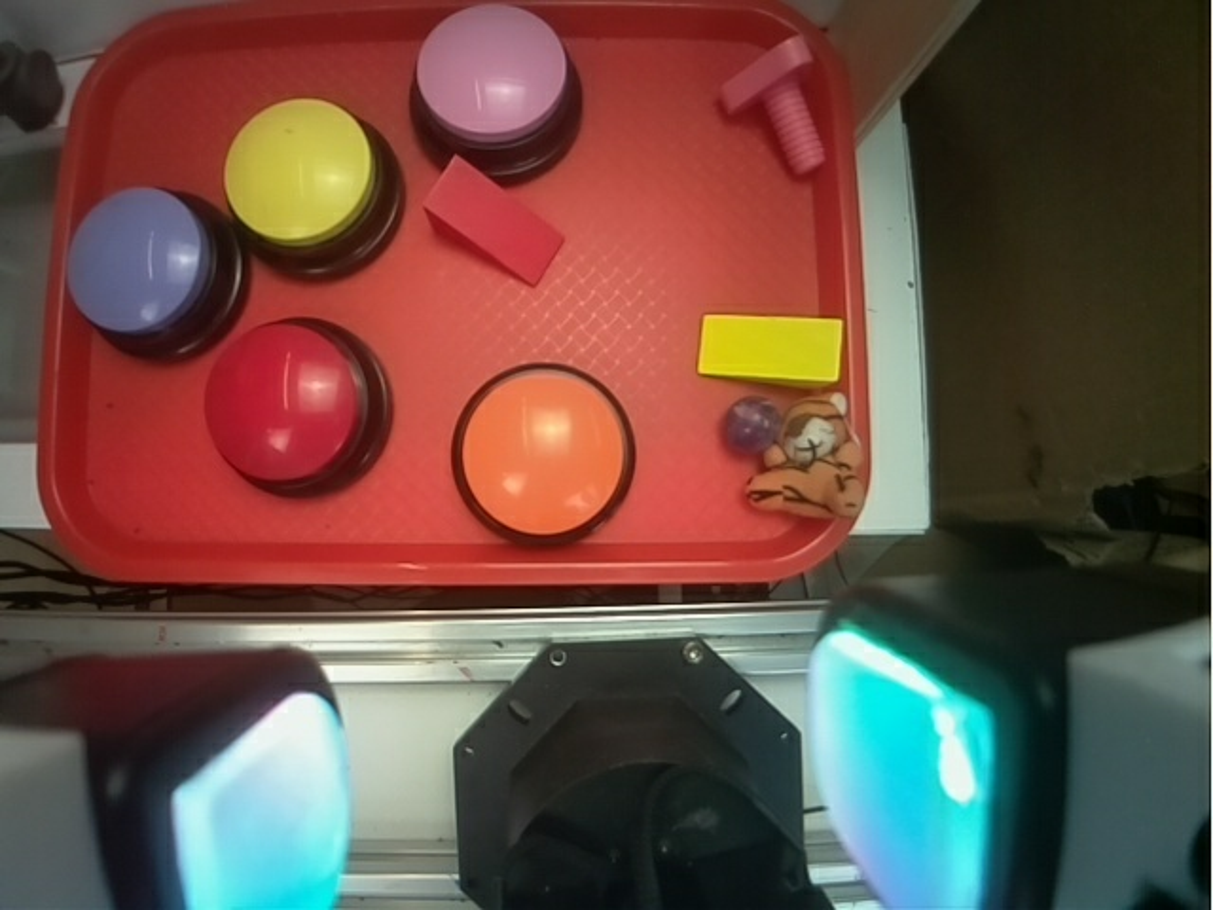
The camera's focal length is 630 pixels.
the ball grasp width (millimetres)	26
depth at the tiger (millimetres)	289
